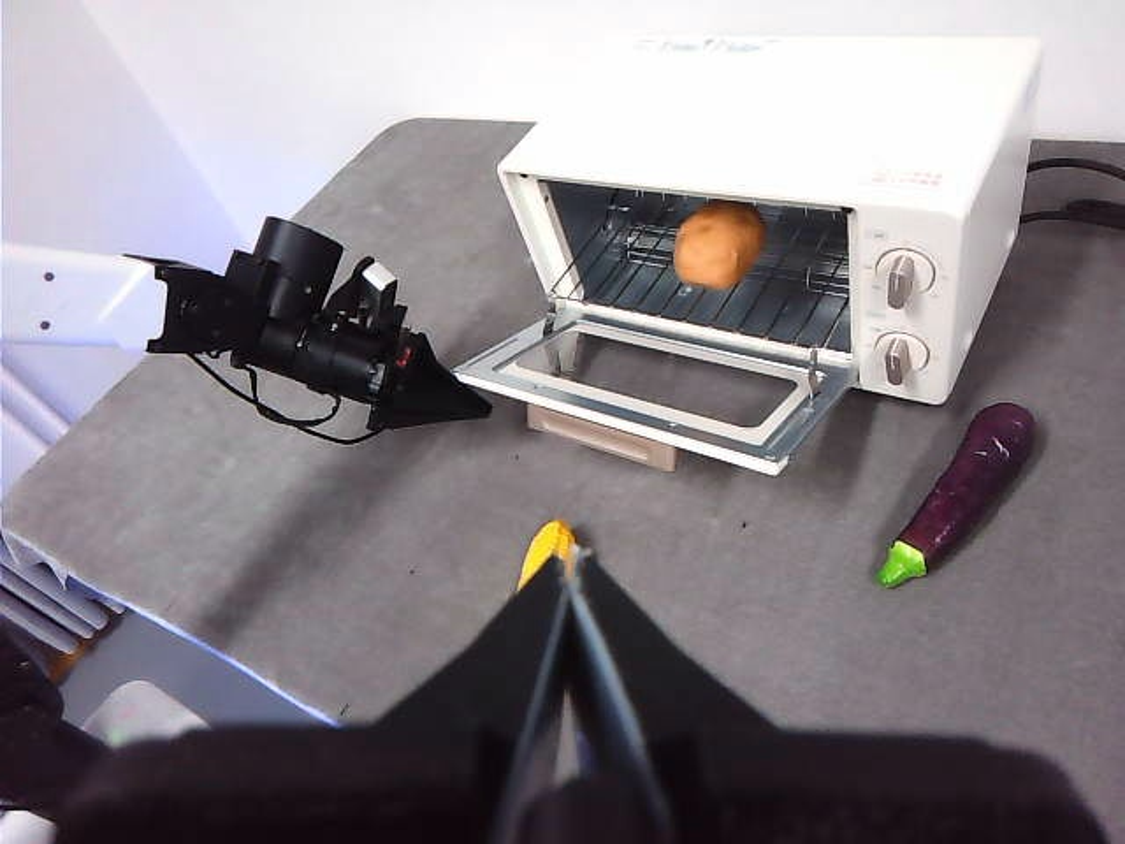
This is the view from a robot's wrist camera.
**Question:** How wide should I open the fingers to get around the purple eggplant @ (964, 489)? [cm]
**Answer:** About 3.8 cm across.

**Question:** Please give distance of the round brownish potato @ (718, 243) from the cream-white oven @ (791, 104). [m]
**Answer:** Roughly 0.112 m.

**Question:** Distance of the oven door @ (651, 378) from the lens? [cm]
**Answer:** It's roughly 72.9 cm from the lens.

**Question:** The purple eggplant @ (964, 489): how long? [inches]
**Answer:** That's around 6.0 in.

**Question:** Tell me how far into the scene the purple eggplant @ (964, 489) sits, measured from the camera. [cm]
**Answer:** It's roughly 54.0 cm from the lens.

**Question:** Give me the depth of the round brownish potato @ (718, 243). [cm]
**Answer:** 60.7 cm, roughly.

